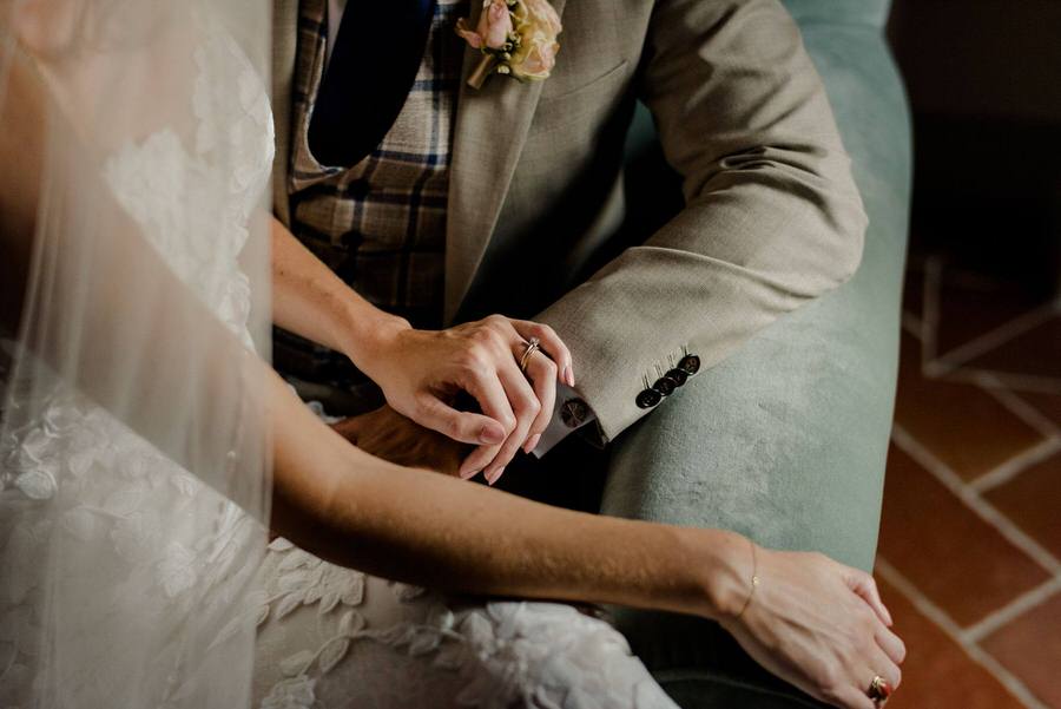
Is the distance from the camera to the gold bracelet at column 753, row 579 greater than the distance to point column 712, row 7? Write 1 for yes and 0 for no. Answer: 0
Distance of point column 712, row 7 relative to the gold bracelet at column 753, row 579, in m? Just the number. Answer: 0.533
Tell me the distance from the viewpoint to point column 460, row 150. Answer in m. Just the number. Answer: 1.367
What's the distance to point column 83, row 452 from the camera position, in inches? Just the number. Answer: 46.2
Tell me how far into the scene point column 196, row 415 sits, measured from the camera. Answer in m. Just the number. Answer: 1.087
